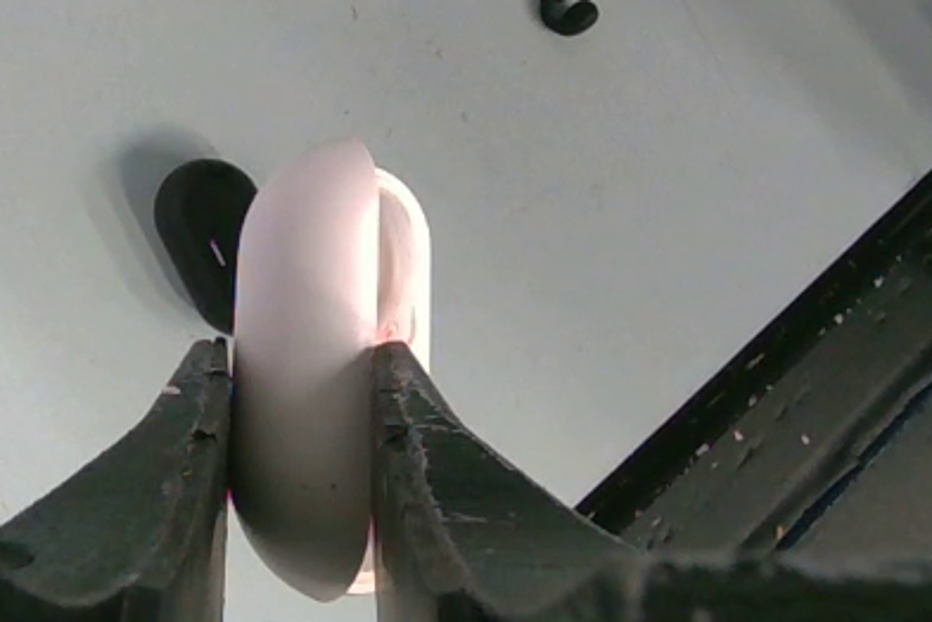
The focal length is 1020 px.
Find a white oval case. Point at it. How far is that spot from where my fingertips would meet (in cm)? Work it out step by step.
Where the fingertips would meet: at (309, 365), depth ~ 14.9 cm
White oval case: at (323, 352), depth ~ 13.4 cm
Forward = object depth - fingertip depth = 13.4 - 14.9 = -1.5 cm
Right of the fingertips ~ 0.2 cm
Down from the fingertips ~ -0.4 cm
Straight-line distance = sqrt(forward**2 + right**2 + down**2) = sqrt((-1.5)**2 + 0.2**2 + (-0.4)**2) = 1.6 cm
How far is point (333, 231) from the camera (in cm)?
14.0
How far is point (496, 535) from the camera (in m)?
0.080
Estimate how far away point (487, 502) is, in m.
0.088
